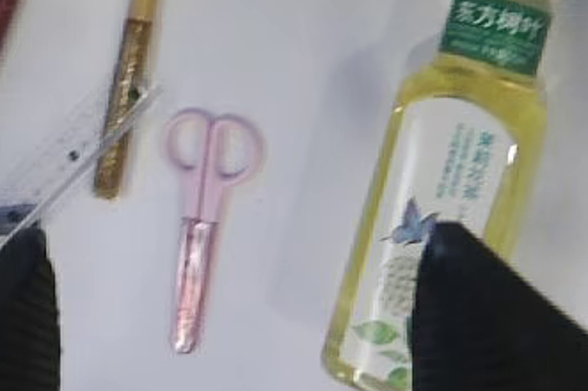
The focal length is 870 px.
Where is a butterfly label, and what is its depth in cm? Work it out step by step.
Location: (453, 153)
Edges: (366, 375), (469, 103)
Size in pixels = sqrt((469 - 366)**2 + (375 - 103)**2) = 291 px
True size ~ 11.7 cm
Depth = focal length * true size / size in pixels = 870 * 11.7 / 291 = 35.0 cm
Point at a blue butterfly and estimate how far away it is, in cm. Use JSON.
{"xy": [405, 233], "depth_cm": 35.0}
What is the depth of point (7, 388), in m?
0.10
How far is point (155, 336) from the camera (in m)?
0.46
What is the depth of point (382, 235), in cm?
35.4
